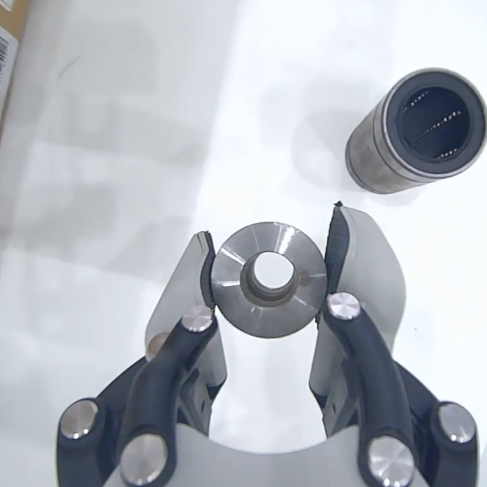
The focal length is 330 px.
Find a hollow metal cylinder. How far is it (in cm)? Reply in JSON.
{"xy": [426, 133], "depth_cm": 19.0}
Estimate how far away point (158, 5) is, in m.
0.213
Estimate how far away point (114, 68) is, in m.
0.214
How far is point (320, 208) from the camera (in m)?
0.219
